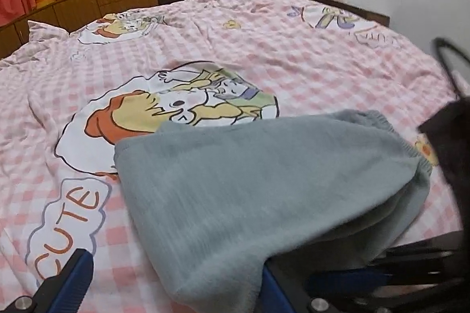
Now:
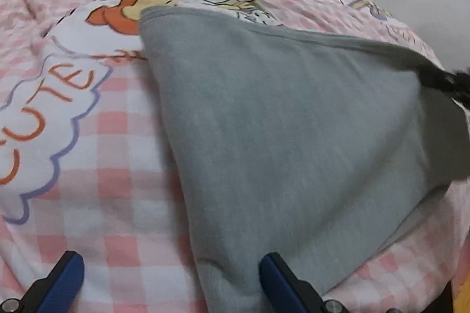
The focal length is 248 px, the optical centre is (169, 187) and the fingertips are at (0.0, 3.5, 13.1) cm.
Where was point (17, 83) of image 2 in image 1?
[45, 205]
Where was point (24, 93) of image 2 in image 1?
[52, 215]
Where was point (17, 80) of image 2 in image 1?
[45, 202]
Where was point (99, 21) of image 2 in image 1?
[95, 131]
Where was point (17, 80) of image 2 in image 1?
[44, 202]
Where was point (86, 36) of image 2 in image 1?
[87, 153]
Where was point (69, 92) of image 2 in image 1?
[83, 212]
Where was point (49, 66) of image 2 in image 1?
[66, 191]
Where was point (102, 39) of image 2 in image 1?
[100, 155]
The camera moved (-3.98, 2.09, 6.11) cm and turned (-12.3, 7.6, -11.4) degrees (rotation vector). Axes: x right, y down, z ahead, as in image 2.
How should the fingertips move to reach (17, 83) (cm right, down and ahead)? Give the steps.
Same point in image 1: (45, 205)
Lens distortion: too large to triangulate
Estimated depth ≈ 14.9 cm
Right of the camera ≈ -11.5 cm
Down from the camera ≈ -7.8 cm
Offset = (right, down, depth) − fingertips = (-11.5, -7.8, 14.9) − (0.0, 3.5, 13.1) = (-11.5, -11.3, 1.8) cm
Is that point where the fingertips would close? no
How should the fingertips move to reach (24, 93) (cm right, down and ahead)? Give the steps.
Same point in image 1: (52, 215)
Lens distortion: too large to triangulate
Estimated depth ≈ 14.0 cm
Right of the camera ≈ -10.0 cm
Down from the camera ≈ -6.4 cm
Offset = (right, down, depth) − fingertips = (-10.0, -6.4, 14.0) − (0.0, 3.5, 13.1) = (-10.0, -9.9, 0.9) cm
Is that point where the fingertips would close? no
